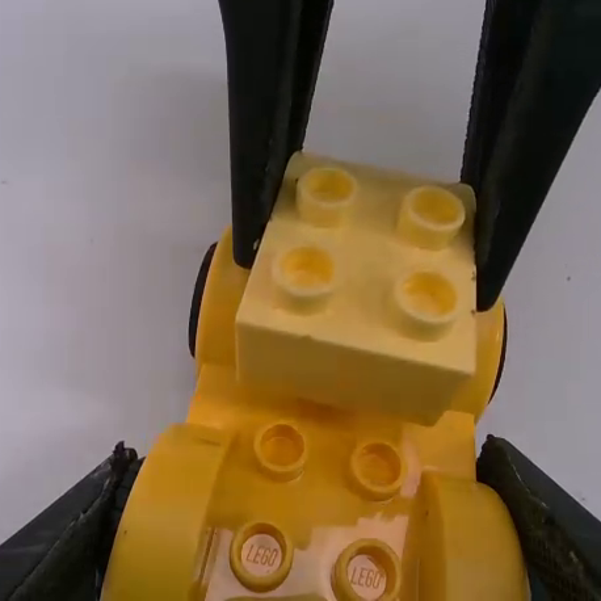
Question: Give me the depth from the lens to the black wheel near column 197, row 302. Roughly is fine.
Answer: Depth: 10 cm.

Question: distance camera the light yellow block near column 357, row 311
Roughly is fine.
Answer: 7 cm or so.

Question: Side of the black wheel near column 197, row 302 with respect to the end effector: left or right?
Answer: I'd say left.

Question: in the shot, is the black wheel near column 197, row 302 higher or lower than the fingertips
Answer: In the shot, the black wheel near column 197, row 302 appears higher than the fingertips.

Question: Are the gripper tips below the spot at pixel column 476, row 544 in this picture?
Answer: No.

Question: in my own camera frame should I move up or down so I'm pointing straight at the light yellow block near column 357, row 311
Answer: Move up in the image.

